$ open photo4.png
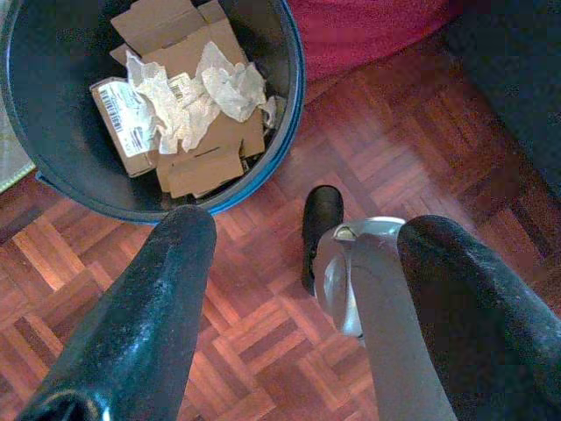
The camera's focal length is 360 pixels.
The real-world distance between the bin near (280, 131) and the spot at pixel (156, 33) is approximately 24.3 centimetres.
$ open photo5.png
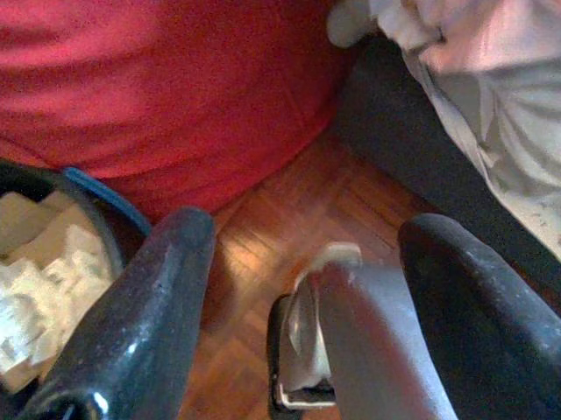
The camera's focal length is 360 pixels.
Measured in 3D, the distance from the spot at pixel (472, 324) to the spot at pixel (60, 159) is 32.8 centimetres.
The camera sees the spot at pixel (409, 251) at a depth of 9.7 centimetres.
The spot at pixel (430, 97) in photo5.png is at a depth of 36.5 centimetres.
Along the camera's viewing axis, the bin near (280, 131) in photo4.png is 34.6 centimetres out.
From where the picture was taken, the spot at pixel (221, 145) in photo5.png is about 42.4 centimetres away.
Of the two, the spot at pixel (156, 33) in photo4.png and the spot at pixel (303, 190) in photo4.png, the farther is the spot at pixel (303, 190) in photo4.png.
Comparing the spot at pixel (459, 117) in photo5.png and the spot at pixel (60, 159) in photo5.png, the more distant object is the spot at pixel (459, 117) in photo5.png.
